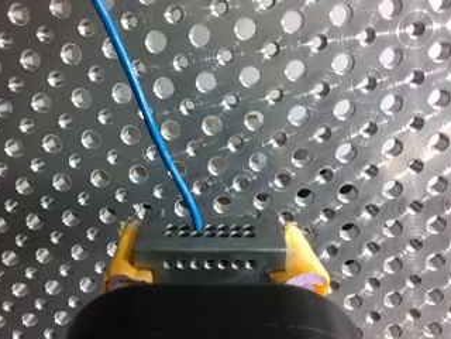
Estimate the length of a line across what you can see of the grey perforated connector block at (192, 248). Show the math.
Physical size ≈ 3.9 cm
Opposite edges: (136, 248), (286, 248)
Size in pixels = 286 - 136 = 150 px
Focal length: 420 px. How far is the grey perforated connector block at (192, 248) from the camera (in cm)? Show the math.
Depth = focal length * physical size / size in pixels = 420 * 3.9 / 150 = 10.9 cm
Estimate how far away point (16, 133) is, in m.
0.210
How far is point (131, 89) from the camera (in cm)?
19.7
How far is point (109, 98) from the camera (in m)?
0.200
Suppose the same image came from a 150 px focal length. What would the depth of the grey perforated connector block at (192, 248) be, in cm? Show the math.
Depth = focal length * physical size / size in pixels = 150 * 3.9 / 150 = 3.9 cm
